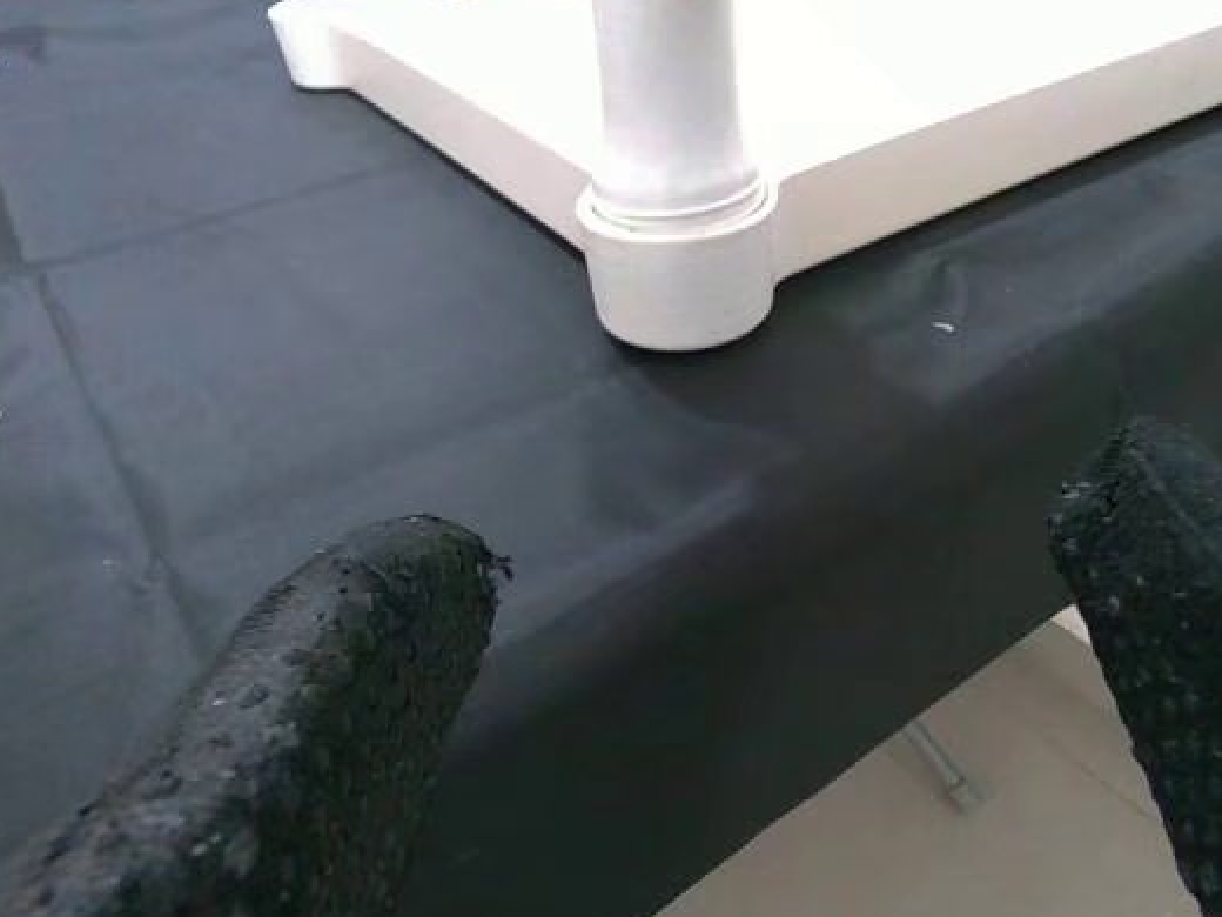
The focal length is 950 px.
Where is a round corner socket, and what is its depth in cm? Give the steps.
Location: (675, 285)
Edges: (588, 271), (773, 266)
Size in the image = √((773 - 588)² + (271 - 266)²) = 185 px
Actual size ≈ 5.1 cm
Distance from the camera = focal length × actual size / size in the image = 950 × 5.1 / 185 = 26.2 cm
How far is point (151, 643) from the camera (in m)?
0.188
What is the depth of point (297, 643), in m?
0.069
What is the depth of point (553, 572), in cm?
20.0
